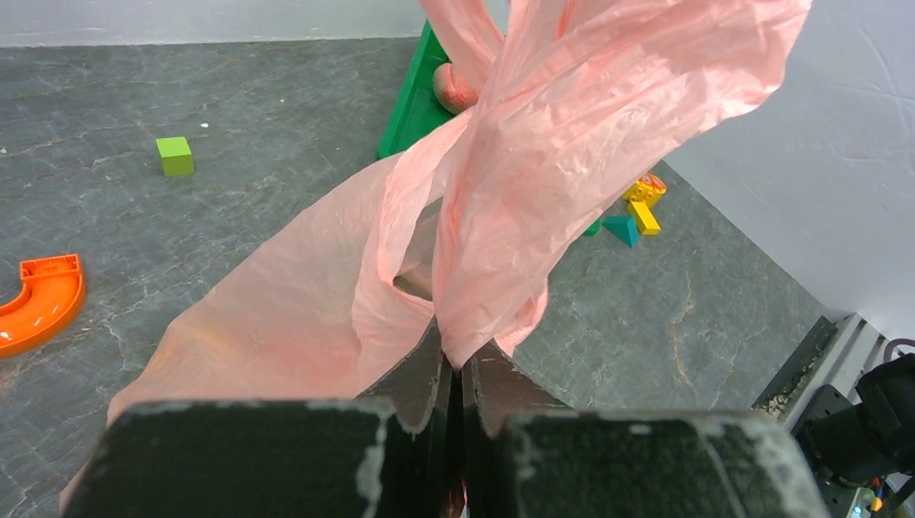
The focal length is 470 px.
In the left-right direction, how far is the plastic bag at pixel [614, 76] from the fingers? right: 2.6 cm
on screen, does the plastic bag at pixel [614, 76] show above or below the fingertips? above
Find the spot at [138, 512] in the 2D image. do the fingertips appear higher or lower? higher
